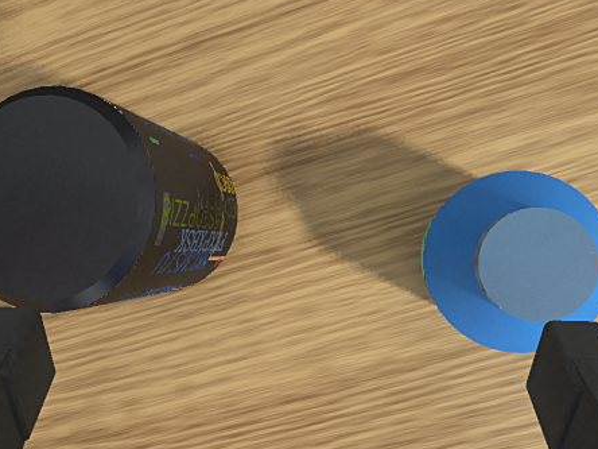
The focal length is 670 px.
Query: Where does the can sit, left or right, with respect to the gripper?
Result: Left.
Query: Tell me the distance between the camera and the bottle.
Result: 0.176 m.
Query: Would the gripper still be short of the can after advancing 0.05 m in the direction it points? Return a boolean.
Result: True
